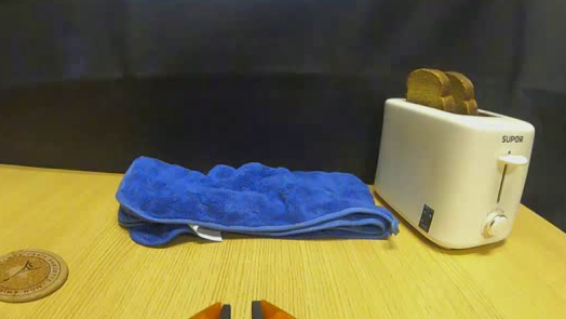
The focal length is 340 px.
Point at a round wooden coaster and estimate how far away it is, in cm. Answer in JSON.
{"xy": [26, 273], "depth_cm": 26.8}
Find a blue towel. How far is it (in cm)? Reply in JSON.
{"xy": [252, 200], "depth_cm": 41.2}
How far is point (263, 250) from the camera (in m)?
0.353
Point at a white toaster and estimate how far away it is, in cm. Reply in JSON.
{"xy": [454, 157], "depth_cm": 31.2}
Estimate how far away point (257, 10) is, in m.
0.483
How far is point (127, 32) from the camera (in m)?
0.502
